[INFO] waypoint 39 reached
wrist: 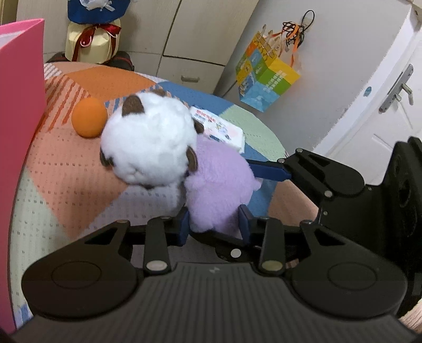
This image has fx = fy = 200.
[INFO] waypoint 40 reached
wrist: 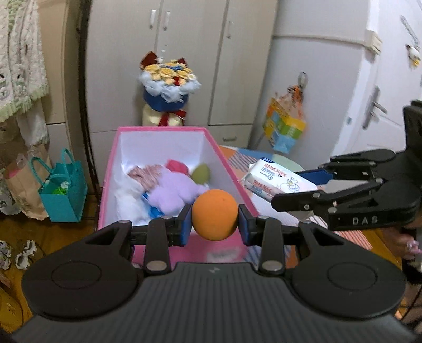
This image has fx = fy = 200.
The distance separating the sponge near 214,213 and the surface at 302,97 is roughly 972 millimetres.
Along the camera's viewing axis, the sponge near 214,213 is 134 millimetres out.
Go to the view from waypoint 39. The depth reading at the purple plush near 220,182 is 153 millimetres.
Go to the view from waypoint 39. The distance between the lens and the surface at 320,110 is 509 millimetres.
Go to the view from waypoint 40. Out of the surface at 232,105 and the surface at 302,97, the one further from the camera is the surface at 232,105.
